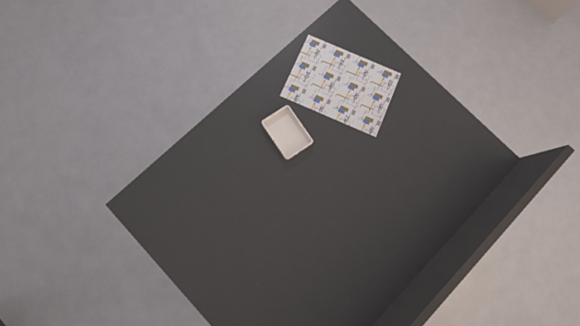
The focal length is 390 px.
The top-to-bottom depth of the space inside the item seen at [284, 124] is 0.5 inches.
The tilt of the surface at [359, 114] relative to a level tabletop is 0 degrees.
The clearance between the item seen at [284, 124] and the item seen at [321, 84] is 0.9 inches.
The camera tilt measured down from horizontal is 81 degrees.
